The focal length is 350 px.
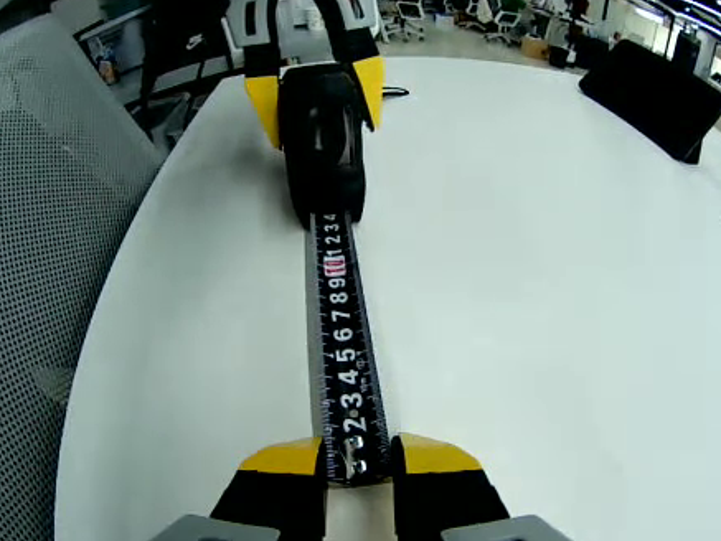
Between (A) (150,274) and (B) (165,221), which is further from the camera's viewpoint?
(B) (165,221)

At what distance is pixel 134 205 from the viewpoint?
0.25m

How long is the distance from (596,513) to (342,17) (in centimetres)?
29.5

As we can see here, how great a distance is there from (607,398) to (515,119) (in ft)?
1.00

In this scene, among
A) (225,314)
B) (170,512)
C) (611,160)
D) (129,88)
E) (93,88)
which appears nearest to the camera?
(170,512)

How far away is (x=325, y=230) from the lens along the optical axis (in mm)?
190

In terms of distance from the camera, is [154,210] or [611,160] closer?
[154,210]

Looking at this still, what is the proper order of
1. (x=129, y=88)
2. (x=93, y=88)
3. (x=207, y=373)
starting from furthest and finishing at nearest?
(x=129, y=88) > (x=93, y=88) > (x=207, y=373)

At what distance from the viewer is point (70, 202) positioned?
184 millimetres

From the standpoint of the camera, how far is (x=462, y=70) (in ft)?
1.50

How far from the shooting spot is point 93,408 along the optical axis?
0.13 meters

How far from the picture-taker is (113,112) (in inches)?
9.00

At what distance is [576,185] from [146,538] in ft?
1.17

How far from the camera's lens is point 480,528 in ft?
0.19

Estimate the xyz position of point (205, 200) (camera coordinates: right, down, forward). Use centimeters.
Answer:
(-11.3, -5.2, 23.6)

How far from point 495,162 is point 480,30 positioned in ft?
16.55

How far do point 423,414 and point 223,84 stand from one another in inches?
20.12

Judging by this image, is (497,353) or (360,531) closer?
(360,531)

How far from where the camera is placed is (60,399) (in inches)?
5.62

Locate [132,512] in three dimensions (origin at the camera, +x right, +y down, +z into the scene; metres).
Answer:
(-0.095, 0.102, 0.097)

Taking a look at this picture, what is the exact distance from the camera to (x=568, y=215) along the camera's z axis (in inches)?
8.60

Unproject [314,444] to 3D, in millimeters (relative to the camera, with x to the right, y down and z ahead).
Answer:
(-14, 52, 96)

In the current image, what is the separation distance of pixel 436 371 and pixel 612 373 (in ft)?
0.31
